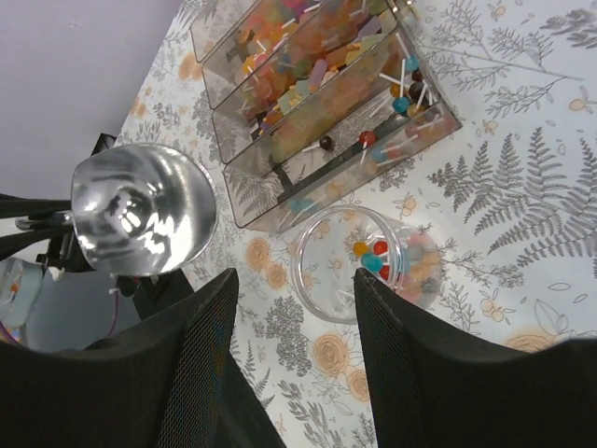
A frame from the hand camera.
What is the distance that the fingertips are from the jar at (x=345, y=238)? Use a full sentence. Measured at the fingertips, my distance to the jar at (x=345, y=238) is 22.3 cm.
